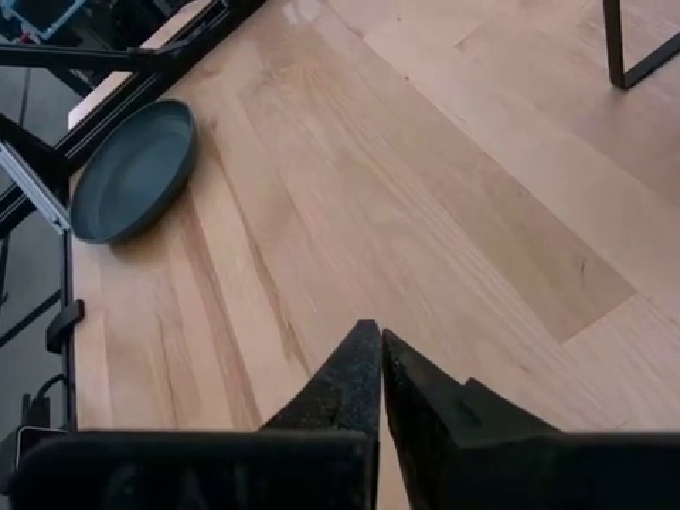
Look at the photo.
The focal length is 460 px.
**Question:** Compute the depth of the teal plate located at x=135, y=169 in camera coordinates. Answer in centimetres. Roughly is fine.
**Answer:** 55 cm

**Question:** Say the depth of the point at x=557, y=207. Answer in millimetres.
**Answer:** 283 mm

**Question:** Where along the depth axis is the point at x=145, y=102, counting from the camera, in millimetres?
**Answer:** 620 mm

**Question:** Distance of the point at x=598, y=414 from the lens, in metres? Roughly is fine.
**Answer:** 0.23 m

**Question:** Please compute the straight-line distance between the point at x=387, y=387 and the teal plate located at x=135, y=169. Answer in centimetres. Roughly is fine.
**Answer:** 54 cm

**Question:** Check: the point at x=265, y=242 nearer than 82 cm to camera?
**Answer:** Yes

